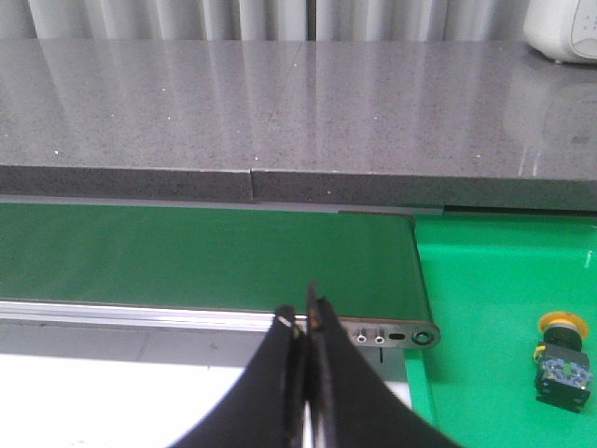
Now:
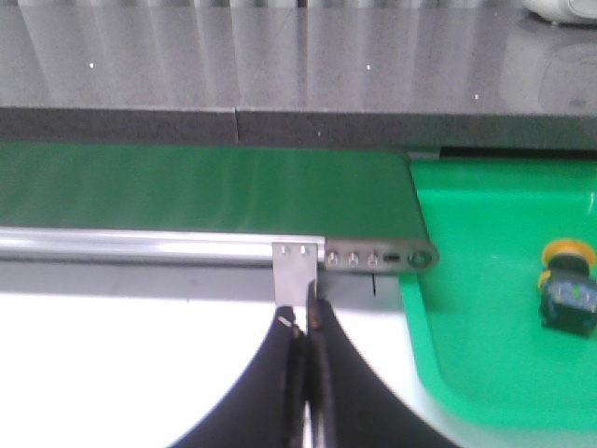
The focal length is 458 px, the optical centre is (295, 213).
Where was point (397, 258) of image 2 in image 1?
[402, 336]
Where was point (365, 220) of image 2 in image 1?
[372, 296]
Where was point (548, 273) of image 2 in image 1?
[542, 346]
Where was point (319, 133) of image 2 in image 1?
[329, 192]
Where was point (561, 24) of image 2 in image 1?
[564, 63]
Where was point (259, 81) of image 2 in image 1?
[272, 136]
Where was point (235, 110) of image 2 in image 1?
[250, 171]
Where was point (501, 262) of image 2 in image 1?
[501, 326]
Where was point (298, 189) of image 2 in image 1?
[309, 258]
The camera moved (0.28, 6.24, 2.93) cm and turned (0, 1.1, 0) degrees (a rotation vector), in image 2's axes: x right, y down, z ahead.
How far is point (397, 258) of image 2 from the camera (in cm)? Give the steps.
Same point in image 1: (402, 336)
Lens distortion: small
Without the rotation = (402, 336) rotated by (0, -1.1, 0) degrees = (393, 335)
Disparity in y = 335 − 258 = 77 px
Pixels from centre = 335 − 213 = 122 px
Depth = (focal length × move down − pixels from centre × move ahead) ÷ disparity = (458 × 6.24 − 122 × 2.93) ÷ 77 = (2857.92 − 357.46) ÷ 77 = 2500.46 ÷ 77 = 32.5 cm
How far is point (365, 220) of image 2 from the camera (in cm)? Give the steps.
Same point in image 1: (372, 296)
Lens distortion: small
Without the rotation = (372, 296) rotated by (0, -1.1, 0) degrees = (363, 296)
Disparity in y = 296 − 220 = 76 px
Pixels from centre = 296 − 213 = 83 px
Depth = (focal length × move down − pixels from centre × move ahead) ÷ disparity = (458 × 6.24 − 83 × 2.93) ÷ 76 = (2857.92 − 243.19) ÷ 76 = 2614.73 ÷ 76 = 34.4 cm
